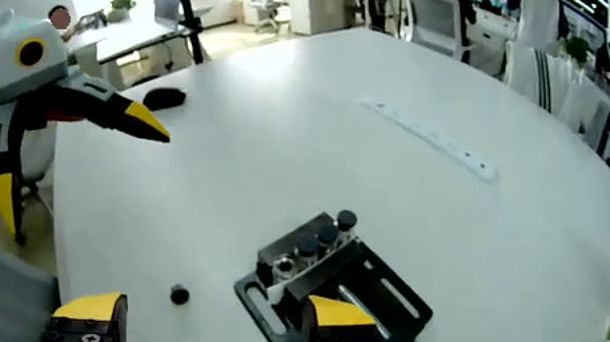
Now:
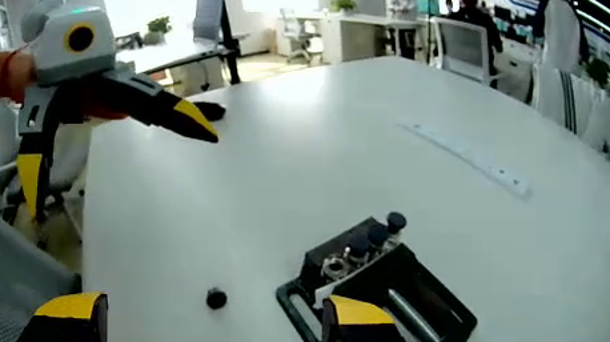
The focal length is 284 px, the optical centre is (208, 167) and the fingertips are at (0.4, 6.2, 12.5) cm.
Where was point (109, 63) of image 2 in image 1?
[62, 71]
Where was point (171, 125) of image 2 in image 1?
[124, 128]
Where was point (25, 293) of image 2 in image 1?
[12, 304]
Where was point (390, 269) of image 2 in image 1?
[341, 265]
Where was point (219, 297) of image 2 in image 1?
[182, 294]
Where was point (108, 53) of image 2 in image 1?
[60, 62]
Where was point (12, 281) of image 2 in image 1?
out of view
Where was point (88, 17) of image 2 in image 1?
[37, 31]
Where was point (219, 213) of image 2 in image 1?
[183, 207]
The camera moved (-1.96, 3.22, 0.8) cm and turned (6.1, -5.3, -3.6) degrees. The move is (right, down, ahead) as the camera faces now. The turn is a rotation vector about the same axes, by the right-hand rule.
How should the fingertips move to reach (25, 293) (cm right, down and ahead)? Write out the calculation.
In image 1: (12, 304)
Lens distortion: too large to triangulate
Depth ≈ 21.3 cm
Right of the camera ≈ -17.6 cm
Down from the camera ≈ 12.2 cm
Offset = (right, down, depth) − fingertips = (-17.6, 12.2, 21.3) − (0.4, 6.2, 12.5) = (-18.0, 6.0, 8.8) cm
Between the fingers? no
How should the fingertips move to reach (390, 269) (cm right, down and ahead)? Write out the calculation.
In image 1: (341, 265)
Lens distortion: too large to triangulate
Depth ≈ 17.9 cm
Right of the camera ≈ 14.4 cm
Down from the camera ≈ 8.1 cm
Offset = (right, down, depth) − fingertips = (14.4, 8.1, 17.9) − (0.4, 6.2, 12.5) = (14.0, 1.9, 5.4) cm
Between the fingers? no
